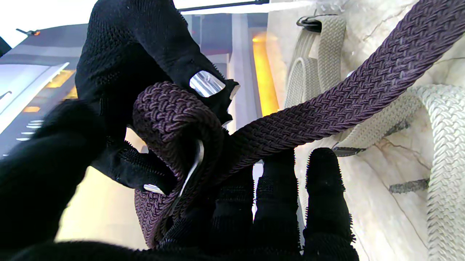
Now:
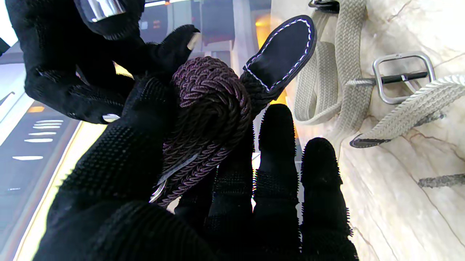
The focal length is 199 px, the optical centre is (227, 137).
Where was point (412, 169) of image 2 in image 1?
[383, 176]
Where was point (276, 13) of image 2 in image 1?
[271, 30]
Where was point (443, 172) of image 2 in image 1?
[409, 178]
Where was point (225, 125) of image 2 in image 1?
moved
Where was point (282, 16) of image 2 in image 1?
[276, 33]
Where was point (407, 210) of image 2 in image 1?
[380, 216]
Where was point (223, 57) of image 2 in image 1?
[220, 69]
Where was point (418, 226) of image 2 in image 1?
[389, 231]
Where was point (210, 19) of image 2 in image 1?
[209, 33]
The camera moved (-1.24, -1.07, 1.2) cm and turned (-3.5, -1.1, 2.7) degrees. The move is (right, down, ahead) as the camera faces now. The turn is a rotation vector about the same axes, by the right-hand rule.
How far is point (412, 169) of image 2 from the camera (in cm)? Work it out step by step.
In image 1: (383, 176)
Lens distortion: small
Without the rotation = (383, 176) rotated by (3.5, 1.1, -2.7) degrees = (389, 157)
Parallax in x = 389 − 412 = -23 px
Pixels from centre = 389 − 227 = 162 px
Depth = (focal length × move right − pixels from centre × move ahead) / parallax = (199 × (-1.24) − 162 × 1.2) / (-23) = (-246.76 − 194.4) / (-23) = -441.16 / (-23) = 19.2 cm
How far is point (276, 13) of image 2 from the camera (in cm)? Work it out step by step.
In image 1: (271, 30)
Lens distortion: small
Without the rotation = (271, 30) rotated by (3.5, 1.1, -2.7) degrees = (271, 11)
Parallax in x = 271 − 276 = -5 px, too small to triangulate
Depth ≈ 69.3 cm
